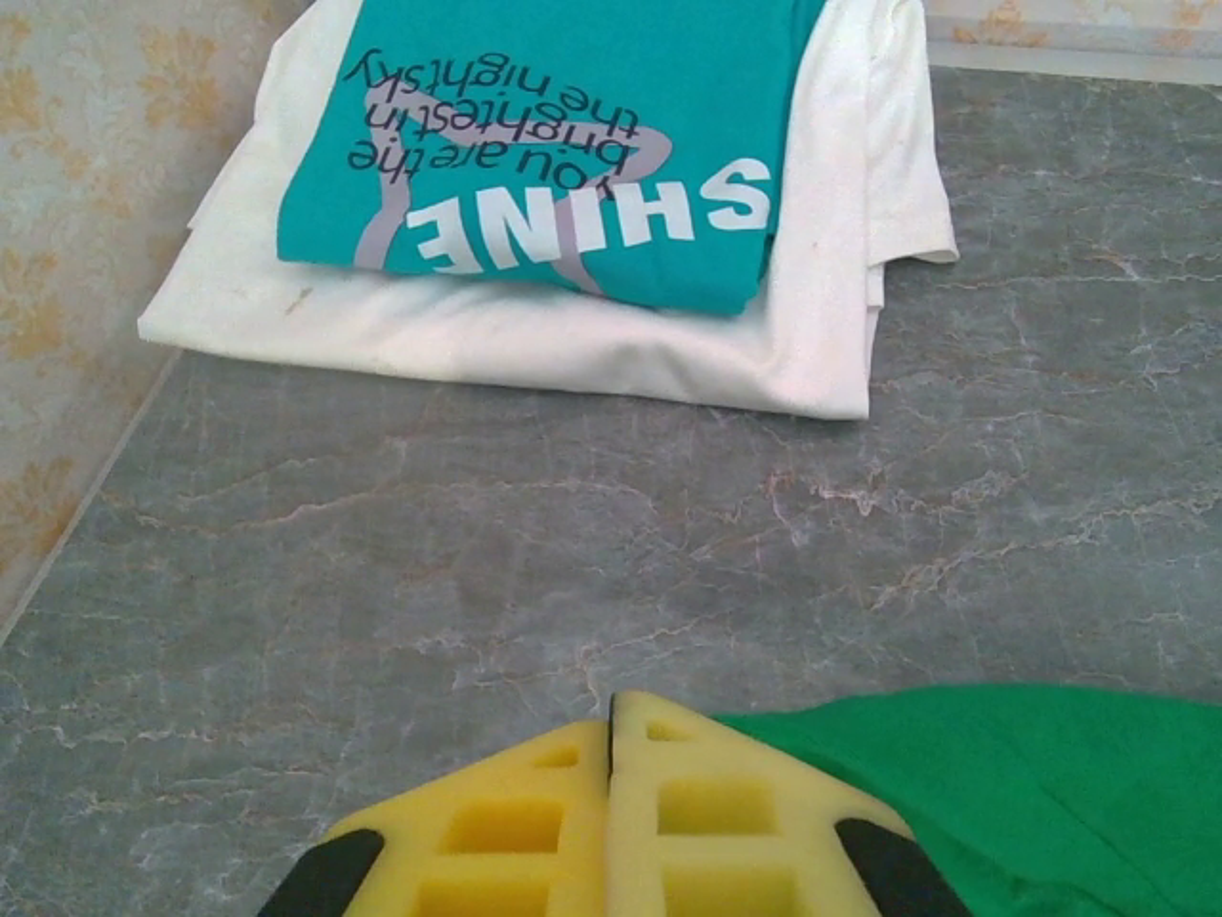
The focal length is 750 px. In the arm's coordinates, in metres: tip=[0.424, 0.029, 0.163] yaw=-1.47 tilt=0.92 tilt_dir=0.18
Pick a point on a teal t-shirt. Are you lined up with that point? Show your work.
Teal t-shirt: at (554, 134)
Spot straight below the gripper: (671, 795)
Offset right in the picture ≈ -0.033 m
Offset up in the picture ≈ 0.237 m
Picture right, in the arm's axes = (cos(yaw), sin(yaw)) = (cos(-1.47), sin(-1.47)) = (0.101, -0.995)
Picture up, in the arm's axes = (-sin(yaw), cos(yaw)) = (0.995, 0.101)
Move = offset right × picture right + offset up × picture up = -0.033 × (0.101, -0.995) + 0.237 × (0.995, 0.101) = (0.232, 0.057) m
Goal = tip + move = (0.424, 0.029) + (0.232, 0.057) = (0.656, 0.086) m
Distance to move = √(0.232² + 0.057²) = 0.239 m
Lined up (within 0.02 m)? 0.239 ≥ 0.02, so no
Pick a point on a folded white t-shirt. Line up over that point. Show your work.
Folded white t-shirt: at (573, 342)
Spot straight below the gripper: (671, 795)
Offset right in the picture ≈ -0.029 m
Offset up in the picture ≈ 0.155 m
Picture right, in the arm's axes = (cos(yaw), sin(yaw)) = (cos(-1.47), sin(-1.47)) = (0.101, -0.995)
Picture up, in the arm's axes = (-sin(yaw), cos(yaw)) = (0.995, 0.101)
Move = offset right × picture right + offset up × picture up = -0.029 × (0.101, -0.995) + 0.155 × (0.995, 0.101) = (0.151, 0.045) m
Goal = tip + move = (0.424, 0.029) + (0.151, 0.045) = (0.575, 0.074) m
Distance to move = √(0.151² + 0.045²) = 0.158 m
Lined up to begin with (within 0.02 m)? 0.158 ≥ 0.02, so no
